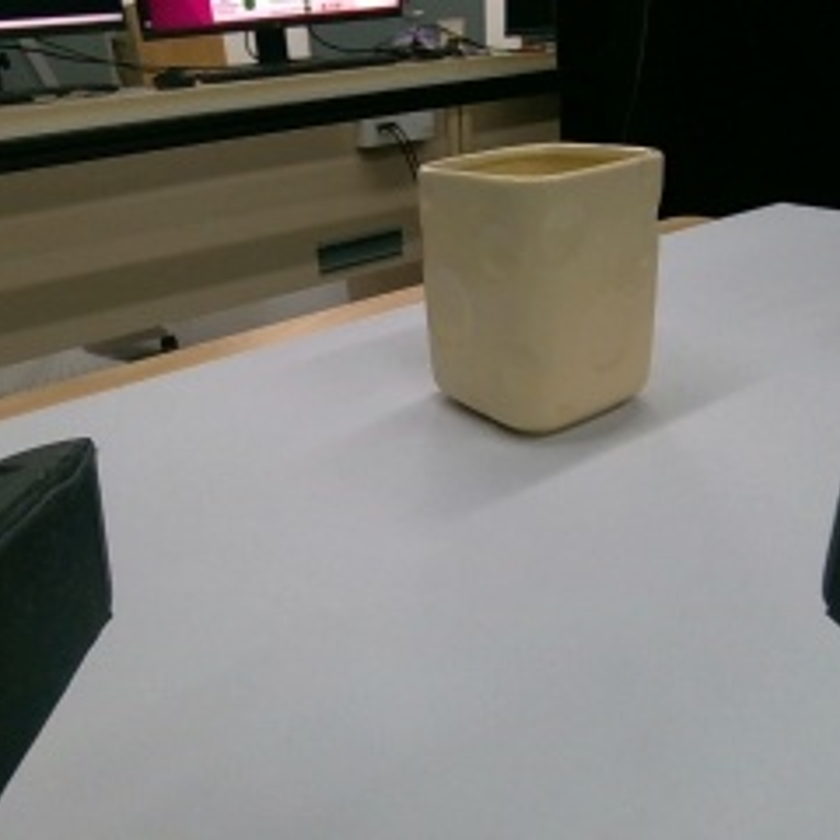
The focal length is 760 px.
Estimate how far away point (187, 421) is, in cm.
37.9
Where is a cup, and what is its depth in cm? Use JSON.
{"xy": [537, 211], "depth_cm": 28.1}
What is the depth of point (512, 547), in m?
0.26
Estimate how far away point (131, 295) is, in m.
1.45
